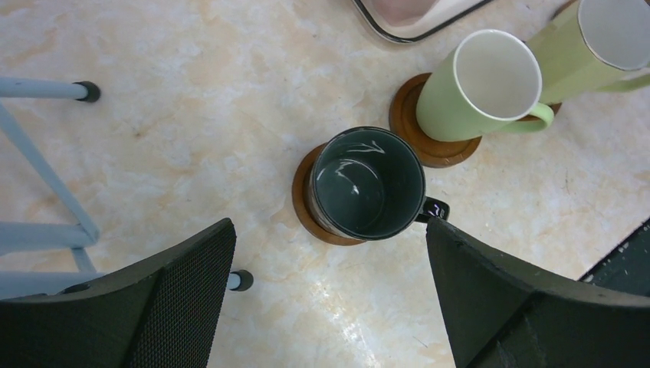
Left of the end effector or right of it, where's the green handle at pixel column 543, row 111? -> right
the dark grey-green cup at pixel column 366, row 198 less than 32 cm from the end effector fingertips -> yes
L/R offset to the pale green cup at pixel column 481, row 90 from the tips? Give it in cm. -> 15.1 cm right
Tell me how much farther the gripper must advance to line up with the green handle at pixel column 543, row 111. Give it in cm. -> 15.6 cm
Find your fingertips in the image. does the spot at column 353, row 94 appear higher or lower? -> higher
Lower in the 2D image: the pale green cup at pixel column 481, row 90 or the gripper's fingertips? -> the gripper's fingertips
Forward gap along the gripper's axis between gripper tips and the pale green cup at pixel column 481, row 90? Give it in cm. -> 20.3 cm
